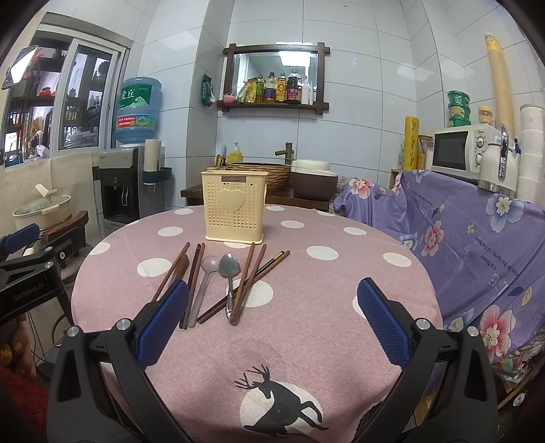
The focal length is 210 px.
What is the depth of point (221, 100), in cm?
131.7
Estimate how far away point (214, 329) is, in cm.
21.5
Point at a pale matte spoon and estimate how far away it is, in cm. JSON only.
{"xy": [211, 262], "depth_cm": 34.4}
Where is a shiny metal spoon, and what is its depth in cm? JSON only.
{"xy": [230, 266], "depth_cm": 33.4}
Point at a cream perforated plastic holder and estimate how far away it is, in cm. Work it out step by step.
Position in the image: (233, 196)
Endpoints: (204, 205), (263, 208)
Size in pixels = √((263 − 204)² + (208 − 205)²) = 59 px
Physical size ≈ 13.2 cm
Depth = focal length × physical size / size in pixels = 210 × 13.2 / 59 = 47.0 cm
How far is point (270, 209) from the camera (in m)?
0.765
